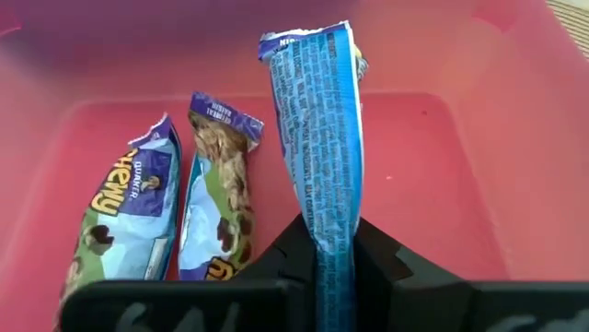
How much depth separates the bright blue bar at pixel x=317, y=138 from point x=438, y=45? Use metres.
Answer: about 0.081 m
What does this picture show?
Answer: A black gripper holds a wrapped snack bar above a pink bin where two more wrapped bars are lying.
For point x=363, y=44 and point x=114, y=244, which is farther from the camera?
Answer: point x=363, y=44
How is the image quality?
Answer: The scene is well lit, but the image is a little soft and the small print is hard to read.
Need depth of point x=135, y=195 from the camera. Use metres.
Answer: about 0.130 m
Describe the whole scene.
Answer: A pink plastic bin fills most of the view, with two Quaker Chewy bars in colourful wrappers lying on the left side of its floor. A black gripper at the bottom edge holds a third bar upright, with the text-covered blue back of its wrapper facing the camera. The right side of the bin is mostly empty.
